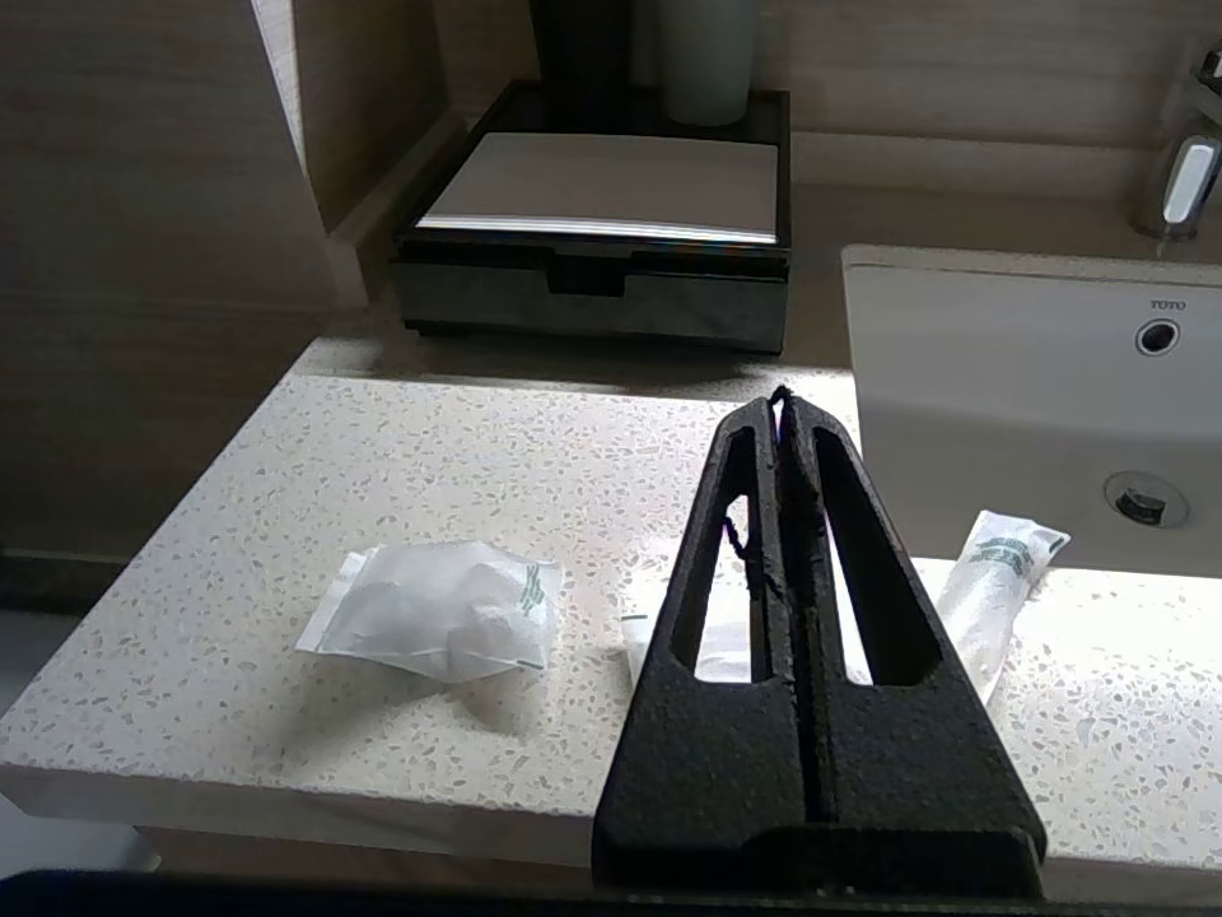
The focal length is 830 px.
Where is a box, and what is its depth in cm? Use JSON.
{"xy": [595, 242], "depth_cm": 44.9}
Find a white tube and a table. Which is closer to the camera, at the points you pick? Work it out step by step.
White tube: at (992, 590), depth ≈ 33.7 cm
Table: at (276, 485), depth ≈ 40.8 cm
Compare the depths: 33.7 < 40.8
Closer to the camera: white tube
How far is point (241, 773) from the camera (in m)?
0.30
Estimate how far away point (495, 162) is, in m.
0.53
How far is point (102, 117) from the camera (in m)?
0.45
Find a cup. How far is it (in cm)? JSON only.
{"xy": [709, 56], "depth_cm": 56.5}
